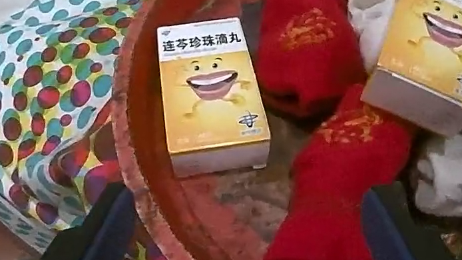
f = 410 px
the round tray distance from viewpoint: 19.6 centimetres
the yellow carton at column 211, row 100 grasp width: 5.0 centimetres
